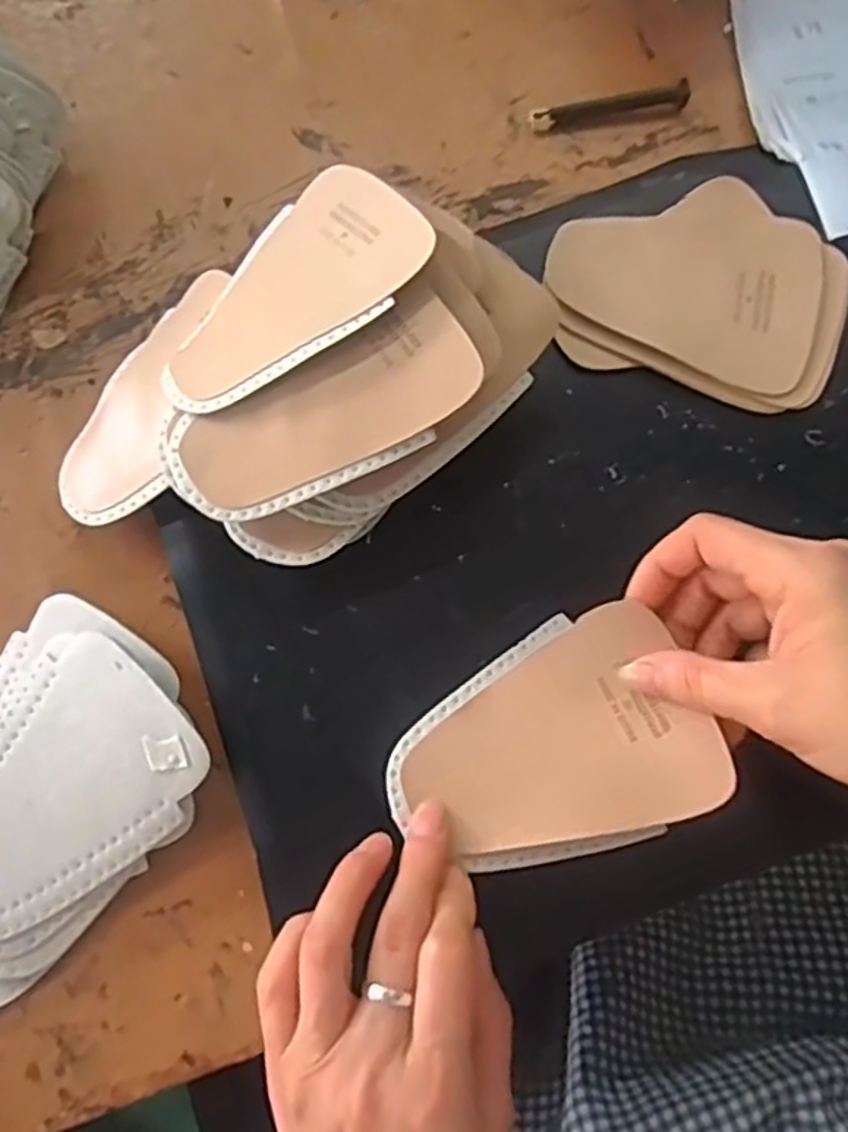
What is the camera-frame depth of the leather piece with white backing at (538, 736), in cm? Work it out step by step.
Edges: (387, 790), (676, 645)
Real size parallel to the image plane: about 13.0 cm
Size in pixels = sqrt((676 - 387)^2 + (790 - 645)^2) = 323 px
Focal length: about 840 px
Depth = focal length * real size / size in pixels = 840 * 13.0 / 323 = 33.8 cm
